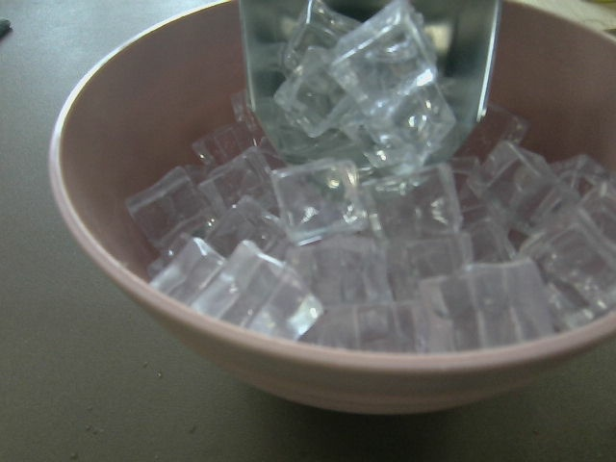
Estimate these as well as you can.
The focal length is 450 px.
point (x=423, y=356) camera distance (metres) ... 0.09
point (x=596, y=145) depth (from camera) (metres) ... 0.17
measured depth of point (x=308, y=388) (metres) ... 0.11
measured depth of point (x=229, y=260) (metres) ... 0.15
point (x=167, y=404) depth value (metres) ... 0.19
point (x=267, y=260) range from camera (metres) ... 0.15
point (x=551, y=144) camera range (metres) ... 0.19
